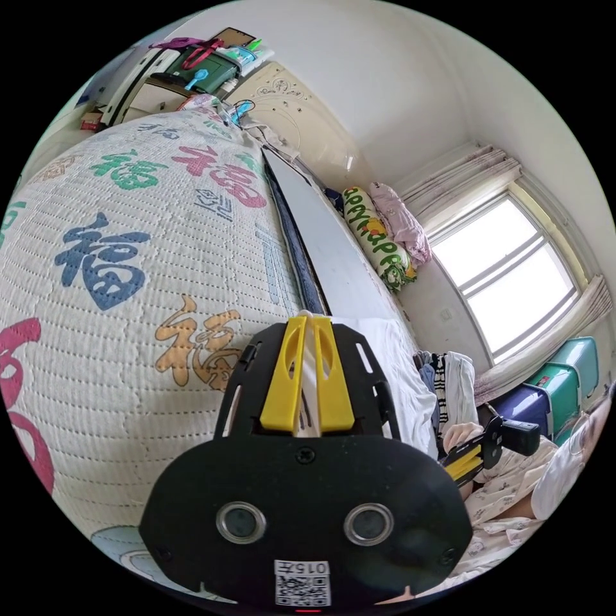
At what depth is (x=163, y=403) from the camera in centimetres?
9.6

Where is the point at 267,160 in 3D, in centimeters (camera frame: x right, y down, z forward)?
(-21.6, -78.2, 70.0)

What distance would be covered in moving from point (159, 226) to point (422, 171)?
10.870ft

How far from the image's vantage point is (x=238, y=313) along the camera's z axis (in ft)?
0.615

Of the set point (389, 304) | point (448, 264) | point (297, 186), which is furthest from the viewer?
point (448, 264)

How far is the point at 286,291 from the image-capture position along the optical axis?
288 mm

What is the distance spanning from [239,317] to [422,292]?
228.8 cm

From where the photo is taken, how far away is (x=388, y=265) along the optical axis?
61.58 inches

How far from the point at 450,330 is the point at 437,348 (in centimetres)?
25.4

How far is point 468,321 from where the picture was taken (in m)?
1.540

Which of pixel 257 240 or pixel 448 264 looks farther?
pixel 448 264

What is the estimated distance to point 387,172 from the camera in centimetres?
204.1

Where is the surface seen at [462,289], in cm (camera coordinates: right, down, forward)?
(195.0, -32.5, 180.3)

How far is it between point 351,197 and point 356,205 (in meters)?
0.132

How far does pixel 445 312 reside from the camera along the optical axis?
5.652 ft

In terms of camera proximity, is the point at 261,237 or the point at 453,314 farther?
the point at 453,314

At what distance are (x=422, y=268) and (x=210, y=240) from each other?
2.382 meters

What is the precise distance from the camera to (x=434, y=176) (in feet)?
5.745

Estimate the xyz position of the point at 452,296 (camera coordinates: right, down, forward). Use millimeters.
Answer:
(1645, -212, 1698)

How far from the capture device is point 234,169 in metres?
0.390

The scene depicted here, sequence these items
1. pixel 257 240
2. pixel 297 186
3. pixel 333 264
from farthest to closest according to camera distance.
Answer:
pixel 297 186 > pixel 333 264 > pixel 257 240

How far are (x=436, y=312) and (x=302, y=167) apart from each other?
2287mm
